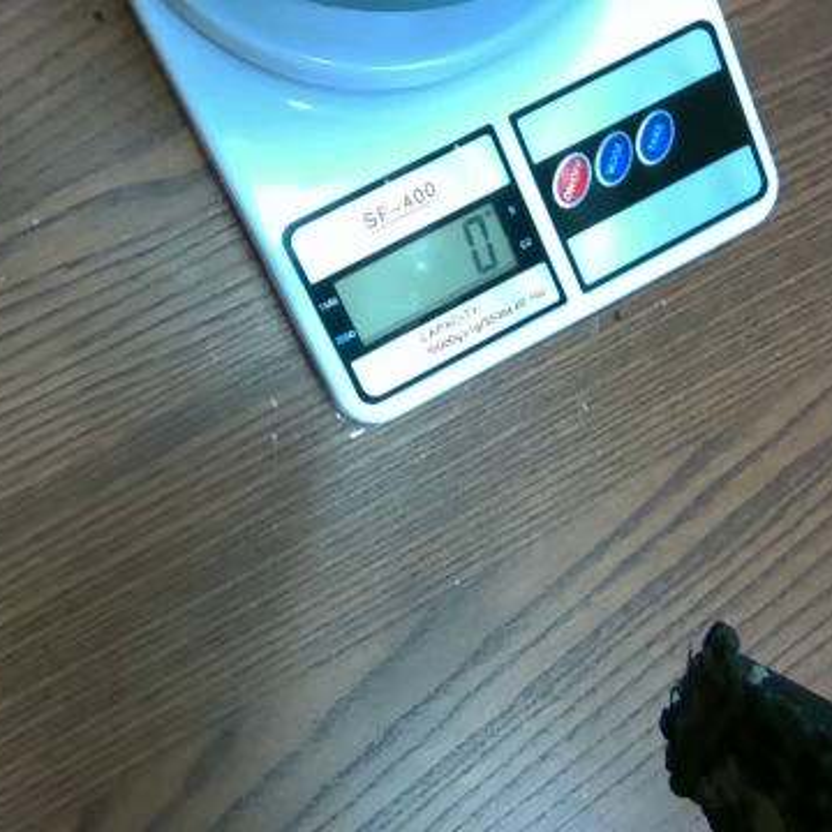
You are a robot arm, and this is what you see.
1. For alignment with the scale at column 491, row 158, is a left correction of the hand required? Answer in JSON.
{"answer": false}
2. gripper has to go right for the display? Answer in JSON.
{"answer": true}
3. in gripper-cam coordinates, is the scale an up move or a down move? Answer in JSON.
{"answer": "up"}
